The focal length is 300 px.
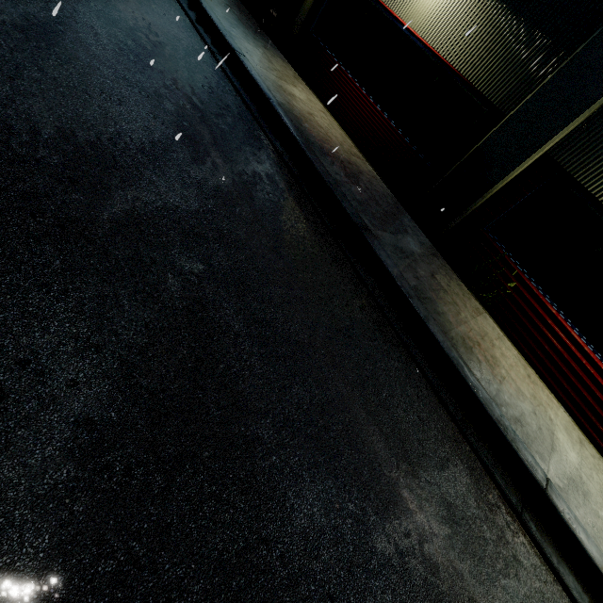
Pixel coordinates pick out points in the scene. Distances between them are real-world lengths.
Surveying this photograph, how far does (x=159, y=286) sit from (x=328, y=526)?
213cm

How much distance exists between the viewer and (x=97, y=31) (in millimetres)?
4078

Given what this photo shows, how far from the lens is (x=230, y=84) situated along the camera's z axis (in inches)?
232

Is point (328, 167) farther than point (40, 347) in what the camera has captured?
Yes

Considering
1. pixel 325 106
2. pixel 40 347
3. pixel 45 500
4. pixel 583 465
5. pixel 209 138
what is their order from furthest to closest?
pixel 325 106 > pixel 583 465 > pixel 209 138 > pixel 40 347 > pixel 45 500

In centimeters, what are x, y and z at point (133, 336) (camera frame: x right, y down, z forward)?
(-114, 24, 204)

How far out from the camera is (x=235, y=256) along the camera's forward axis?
122 inches

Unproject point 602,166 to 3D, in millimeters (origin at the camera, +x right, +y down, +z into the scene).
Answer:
(5238, -2353, 5246)

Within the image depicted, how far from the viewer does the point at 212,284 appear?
271cm

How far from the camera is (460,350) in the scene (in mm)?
4355

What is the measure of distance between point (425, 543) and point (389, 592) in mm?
567

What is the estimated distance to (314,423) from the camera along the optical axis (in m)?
2.49

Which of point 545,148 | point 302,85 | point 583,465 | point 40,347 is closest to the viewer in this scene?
point 40,347

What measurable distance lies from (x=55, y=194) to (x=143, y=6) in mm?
5793

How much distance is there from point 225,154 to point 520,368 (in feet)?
20.0

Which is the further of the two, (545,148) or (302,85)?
(302,85)

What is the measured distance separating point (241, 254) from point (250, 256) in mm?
101

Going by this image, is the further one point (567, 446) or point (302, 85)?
point (302, 85)

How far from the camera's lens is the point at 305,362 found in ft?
9.28

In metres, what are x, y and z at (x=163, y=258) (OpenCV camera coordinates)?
(-1.17, -0.36, 2.56)

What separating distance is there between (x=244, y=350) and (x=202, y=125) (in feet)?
11.5

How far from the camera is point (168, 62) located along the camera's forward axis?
481 cm

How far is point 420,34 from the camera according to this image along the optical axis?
7.04 m
